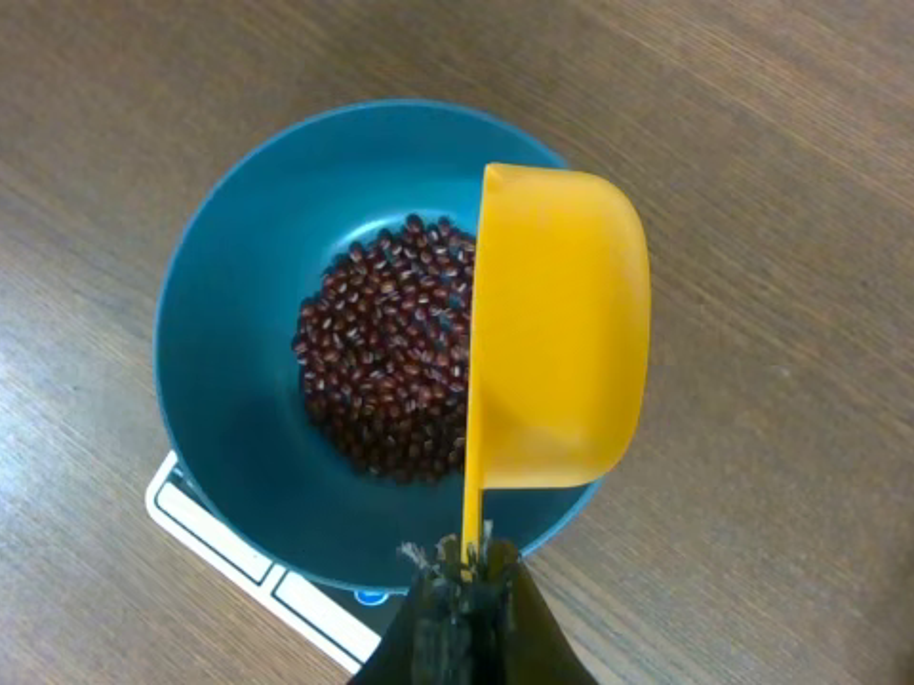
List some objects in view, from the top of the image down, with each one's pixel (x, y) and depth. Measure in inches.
teal bowl: [263, 240], 9.8 in
white kitchen scale: [347, 626], 11.2 in

